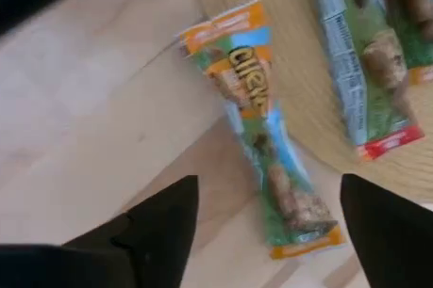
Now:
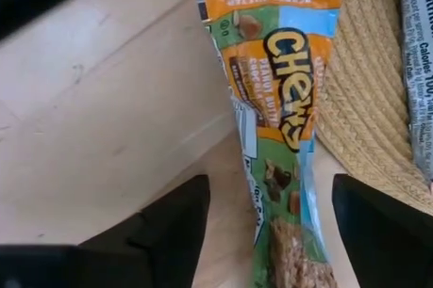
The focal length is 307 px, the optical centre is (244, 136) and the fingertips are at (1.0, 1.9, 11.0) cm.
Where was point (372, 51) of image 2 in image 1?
[308, 61]
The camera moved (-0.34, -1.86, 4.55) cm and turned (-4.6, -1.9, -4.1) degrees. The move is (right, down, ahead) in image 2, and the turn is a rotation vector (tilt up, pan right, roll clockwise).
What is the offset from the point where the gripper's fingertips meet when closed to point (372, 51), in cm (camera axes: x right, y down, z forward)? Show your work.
Same point in image 1: (308, 61)
Lens distortion: small
Without the rotation = (308, 61) rotated by (4.6, 1.9, 4.1) degrees = (327, 39)
Disparity in x = 327 - 372 = -45 px
Pixels from centre = 327 - 244 = 83 px
Depth = (focal length * move right - pixels from centre * move ahead) / disparity = (307 * (-0.34) - 83 * 4.55) / (-45) = (-104.38 - 377.65) / (-45) = -482.03 / (-45) = 10.7 cm
Right of the camera = (x - centre x) * depth / focal length = (372 - 244) * 10.7 / 307 = 4.5 cm
Down from the camera = (y - centre y) * depth / focal length = (51 - 136) * 10.7 / 307 = -3.0 cm
Offset = (right, down, depth) - fingertips = (4.5, -3.0, 10.7) - (1.0, 1.9, 11.0) = (3.5, -4.9, -0.3) cm
Between the fingers? no
